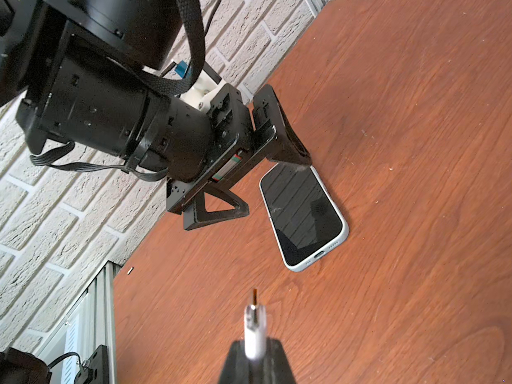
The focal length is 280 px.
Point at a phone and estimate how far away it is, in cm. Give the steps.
Location: (309, 224)
Endpoints: (272, 227), (327, 194)
Apparent size = √((327 − 272)² + (227 − 194)²) = 64 px
Actual size ≈ 7.4 cm
Depth = focal length × actual size / apparent size = 280 × 7.4 / 64 = 32.4 cm
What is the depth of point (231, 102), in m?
0.221
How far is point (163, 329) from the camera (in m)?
0.385
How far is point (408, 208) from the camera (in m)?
0.247
